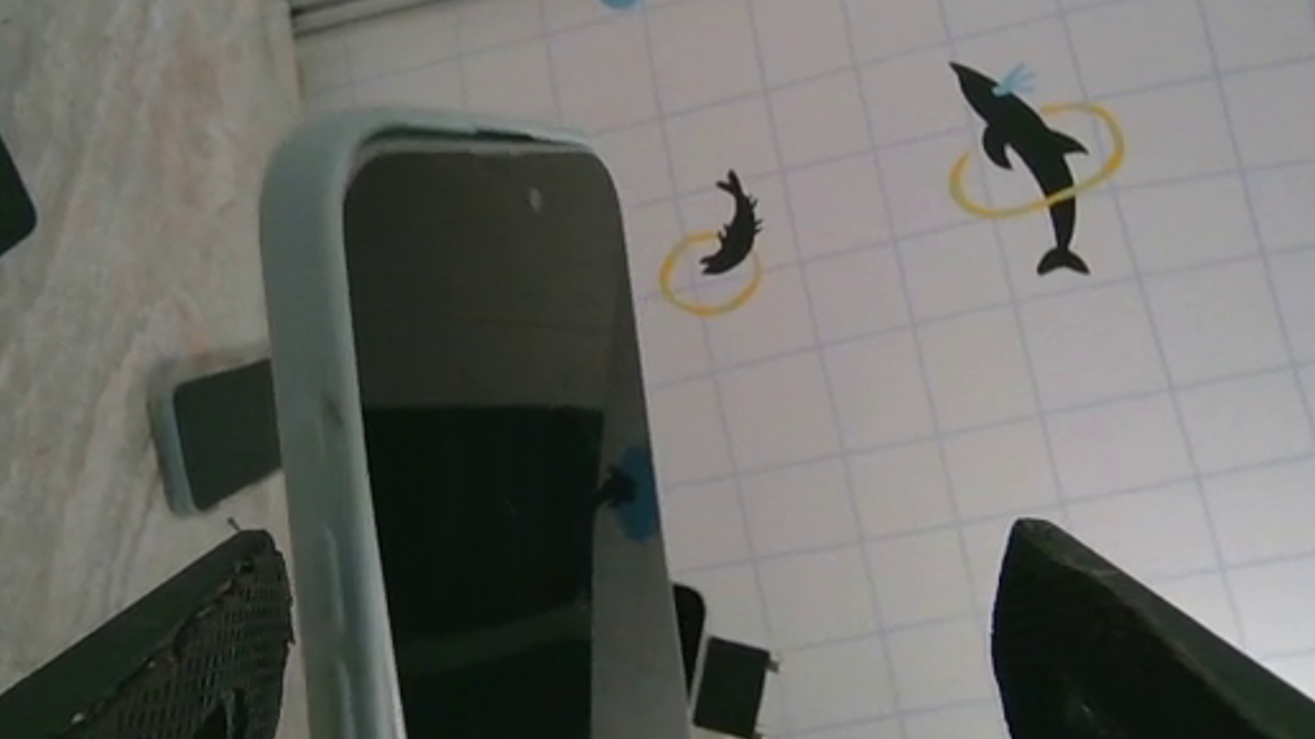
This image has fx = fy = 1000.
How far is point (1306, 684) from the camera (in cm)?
70.0
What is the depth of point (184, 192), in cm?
60.0
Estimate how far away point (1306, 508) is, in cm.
71.6
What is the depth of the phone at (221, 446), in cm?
56.9
